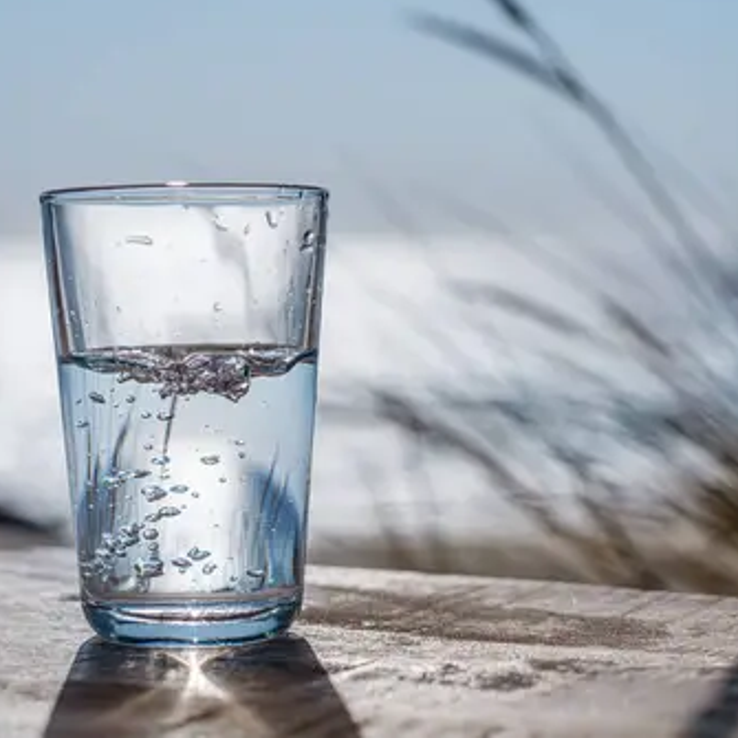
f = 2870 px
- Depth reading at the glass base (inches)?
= 31.4
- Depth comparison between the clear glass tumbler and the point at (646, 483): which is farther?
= point at (646, 483)
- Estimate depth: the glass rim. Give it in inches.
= 30.9
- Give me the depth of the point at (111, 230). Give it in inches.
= 30.8
